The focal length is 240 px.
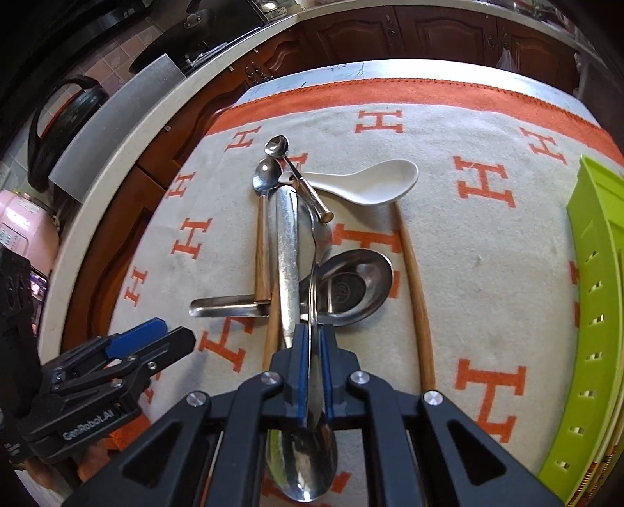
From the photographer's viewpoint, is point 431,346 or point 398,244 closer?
point 431,346

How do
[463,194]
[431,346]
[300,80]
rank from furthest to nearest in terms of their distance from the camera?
[300,80], [463,194], [431,346]

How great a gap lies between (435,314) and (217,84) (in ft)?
1.910

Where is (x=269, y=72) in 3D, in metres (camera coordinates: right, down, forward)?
(-0.124, -0.565, 0.504)

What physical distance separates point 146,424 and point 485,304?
0.290 m

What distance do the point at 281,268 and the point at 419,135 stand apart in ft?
0.532

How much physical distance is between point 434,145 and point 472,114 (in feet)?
0.256

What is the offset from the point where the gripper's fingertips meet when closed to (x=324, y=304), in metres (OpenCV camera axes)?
(0.005, -0.017, 0.000)

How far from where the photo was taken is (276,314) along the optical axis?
13.8 cm

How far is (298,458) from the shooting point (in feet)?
0.277

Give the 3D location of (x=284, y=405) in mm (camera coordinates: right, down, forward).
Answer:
(-9, 45, 69)

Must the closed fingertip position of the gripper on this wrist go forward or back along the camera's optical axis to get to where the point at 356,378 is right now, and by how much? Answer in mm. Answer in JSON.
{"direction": "back", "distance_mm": 52}

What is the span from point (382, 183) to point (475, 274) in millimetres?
81

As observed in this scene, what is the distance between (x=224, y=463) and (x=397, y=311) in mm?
111

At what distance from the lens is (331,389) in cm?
7.3

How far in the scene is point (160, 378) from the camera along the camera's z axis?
16.5cm

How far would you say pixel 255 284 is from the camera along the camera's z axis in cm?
15.3

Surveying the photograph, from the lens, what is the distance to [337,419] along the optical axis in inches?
2.55

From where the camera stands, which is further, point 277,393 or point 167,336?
point 167,336

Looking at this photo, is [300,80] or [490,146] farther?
[300,80]

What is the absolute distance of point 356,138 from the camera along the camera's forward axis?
0.191 m

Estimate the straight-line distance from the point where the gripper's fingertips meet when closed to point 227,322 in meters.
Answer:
0.071

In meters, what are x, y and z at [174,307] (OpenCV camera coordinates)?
(-0.126, 0.034, 0.189)

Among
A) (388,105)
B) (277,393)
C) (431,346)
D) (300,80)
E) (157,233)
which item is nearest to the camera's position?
(277,393)

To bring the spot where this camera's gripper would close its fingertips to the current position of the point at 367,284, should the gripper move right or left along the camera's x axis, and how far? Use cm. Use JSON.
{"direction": "right", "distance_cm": 2.8}

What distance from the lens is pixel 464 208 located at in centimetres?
13.2

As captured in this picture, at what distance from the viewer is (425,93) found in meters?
0.191
